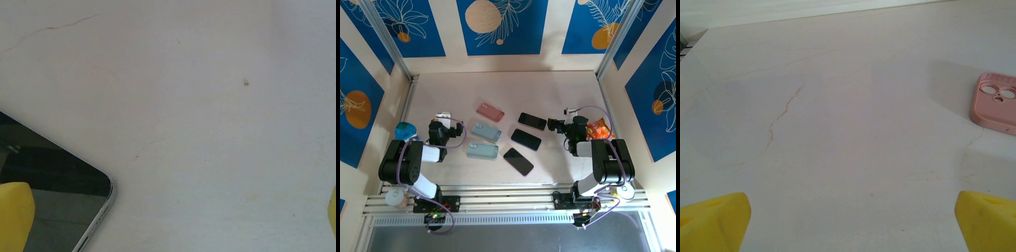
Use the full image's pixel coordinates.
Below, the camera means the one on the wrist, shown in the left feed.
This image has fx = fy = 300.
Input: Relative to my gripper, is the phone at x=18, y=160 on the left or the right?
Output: Left.
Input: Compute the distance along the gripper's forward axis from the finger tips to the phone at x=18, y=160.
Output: 7.4 cm.
